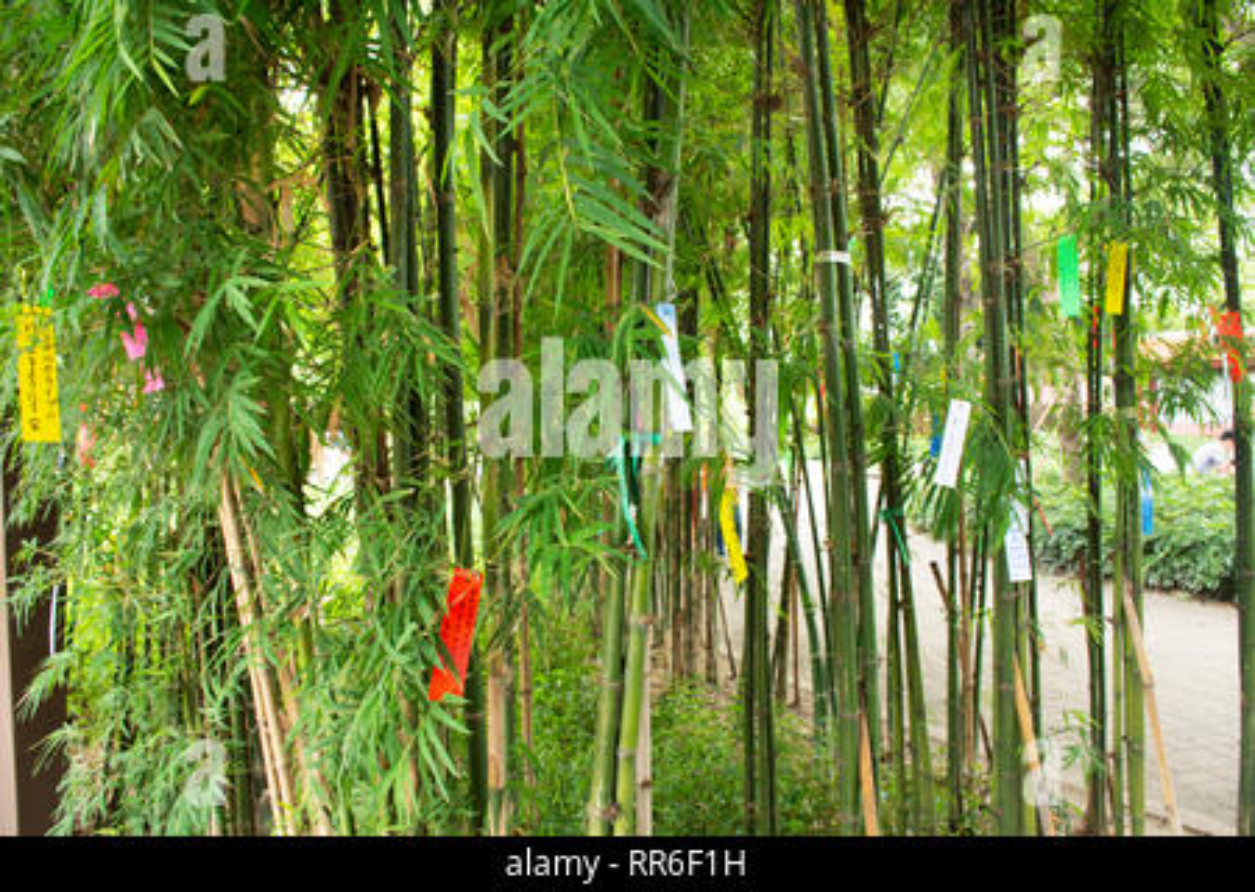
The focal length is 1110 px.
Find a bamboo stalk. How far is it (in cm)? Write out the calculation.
Pixel: (1153, 709)
Endpoints: (1128, 589), (1178, 834)
Span in pixels = √((1178 - 1128)² + (834 - 589)²) = 250 px
Actual span ≈ 48.9 cm
Distance = focal length × actual span / span in pixels = 1110 × 48.9 / 250 = 217.1 cm
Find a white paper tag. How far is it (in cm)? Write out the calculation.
Pixel: (673, 372)
Endpoints: (667, 305), (681, 430)
Span in pixels = √((681 - 667)² + (430 - 305)²) = 126 px
Actual span ≈ 16.2 cm
Distance = focal length × actual span / span in pixels = 1110 × 16.2 / 126 = 142.7 cm
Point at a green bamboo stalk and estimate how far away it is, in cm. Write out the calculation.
Pixel: (648, 461)
Endpoints: (626, 834), (687, 15)
Span in pixels = √((687 - 626)² + (834 - 15)²) = 821 px
Actual span ≈ 109.0 cm
Distance = focal length × actual span / span in pixels = 1110 × 109.0 / 821 = 147.4 cm
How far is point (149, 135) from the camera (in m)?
1.401
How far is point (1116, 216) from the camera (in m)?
2.031
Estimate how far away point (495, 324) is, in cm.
161.1
